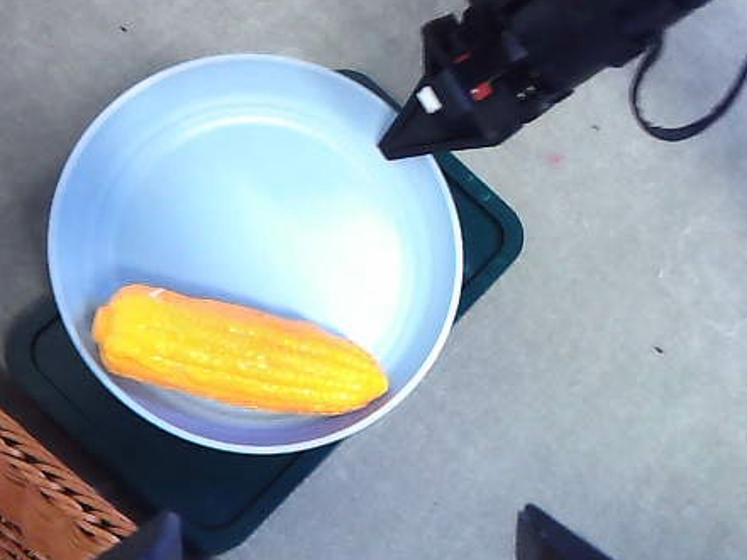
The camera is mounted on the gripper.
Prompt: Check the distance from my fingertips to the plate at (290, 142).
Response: I'd put it at 35.1 centimeters.

